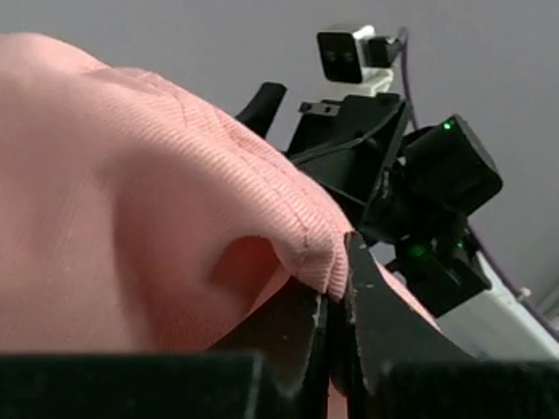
The picture puts the point at (233, 106) at a depth of 87.9 cm.
The distance from the camera to the point at (326, 275) comes out to 10.9 cm.
The point at (376, 140) sits 41.6 cm from the camera.
Of the point at (87, 148) and the point at (254, 0), nearest the camera position is the point at (87, 148).
The point at (233, 106) lies at a distance from the point at (87, 148) of about 76.9 cm.
Of the point at (23, 280) and the point at (370, 175), the more distant from the viewpoint is the point at (370, 175).
The distance of the point at (370, 175) from the point at (254, 0) is about 46.7 cm.
Taking depth into account, the point at (376, 140) and the point at (23, 280) are 31.6 cm apart.
